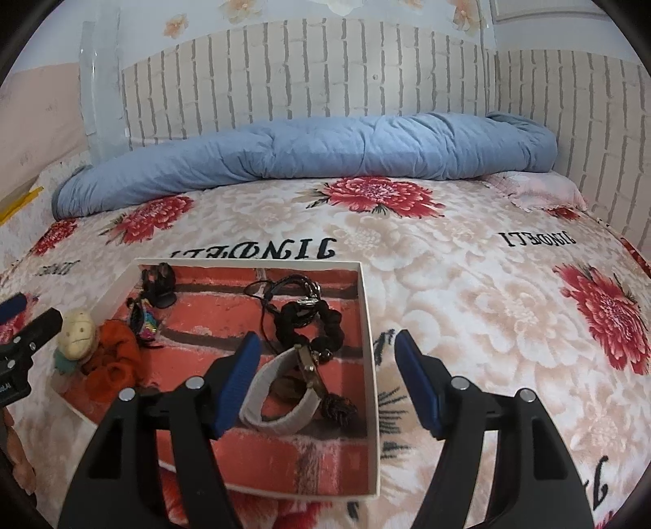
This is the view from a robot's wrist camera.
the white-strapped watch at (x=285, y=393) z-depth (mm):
185
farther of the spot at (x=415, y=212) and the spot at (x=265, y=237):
spot at (x=415, y=212)
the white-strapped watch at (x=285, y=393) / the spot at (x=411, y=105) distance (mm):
1163
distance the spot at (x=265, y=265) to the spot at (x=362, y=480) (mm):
249
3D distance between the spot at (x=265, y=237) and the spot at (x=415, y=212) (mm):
283
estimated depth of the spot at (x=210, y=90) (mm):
790
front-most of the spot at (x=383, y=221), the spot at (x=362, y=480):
spot at (x=362, y=480)
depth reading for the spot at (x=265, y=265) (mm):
297
